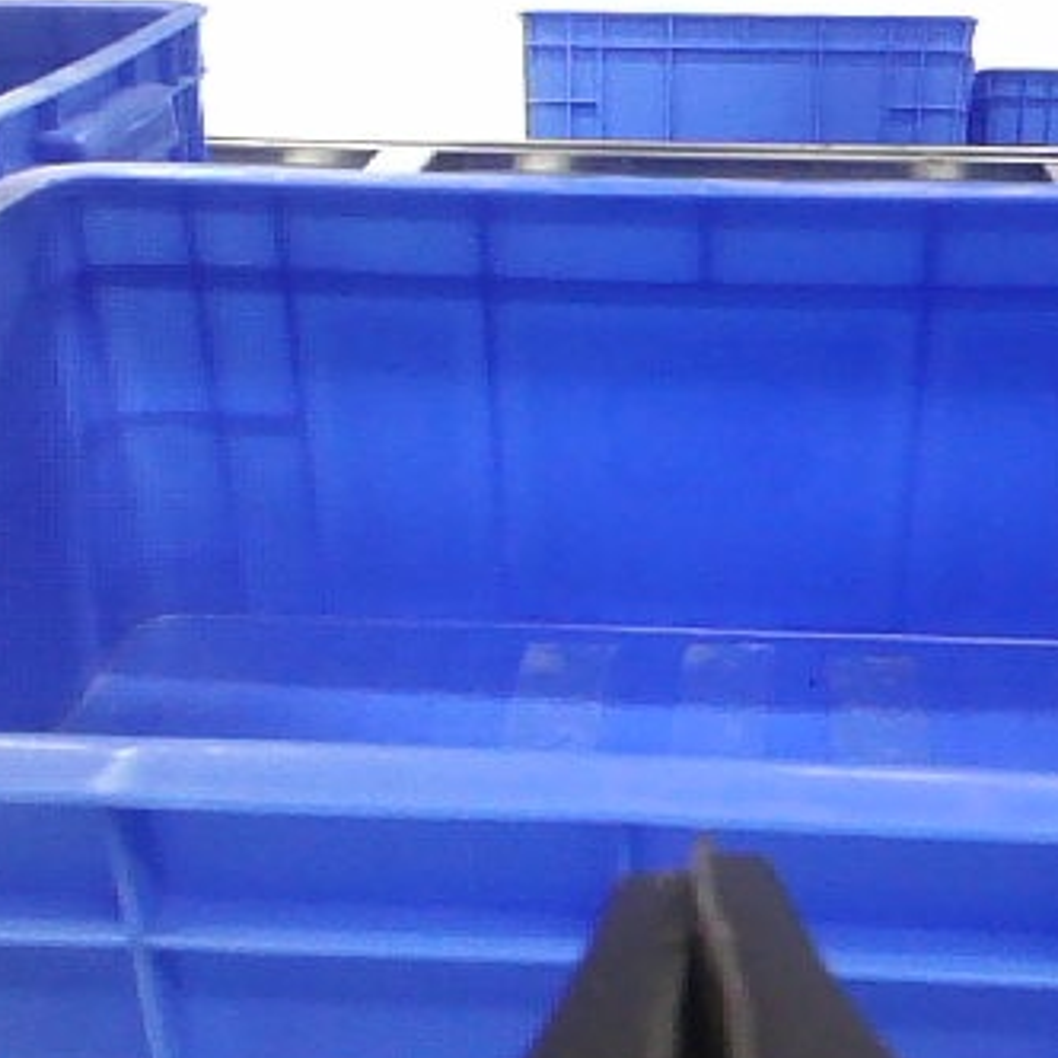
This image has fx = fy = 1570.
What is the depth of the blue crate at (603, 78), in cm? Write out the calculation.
Actual span ≈ 42.4 cm
Opposite edges: (526, 75), (969, 80)
Span in pixels = √((969 - 526)² + (80 - 75)²) = 443 px
Depth = focal length · actual span / span in pixels = 1570 · 42.4 / 443 = 150.3 cm
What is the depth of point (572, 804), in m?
0.21
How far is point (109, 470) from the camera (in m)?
0.53
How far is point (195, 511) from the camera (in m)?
0.54
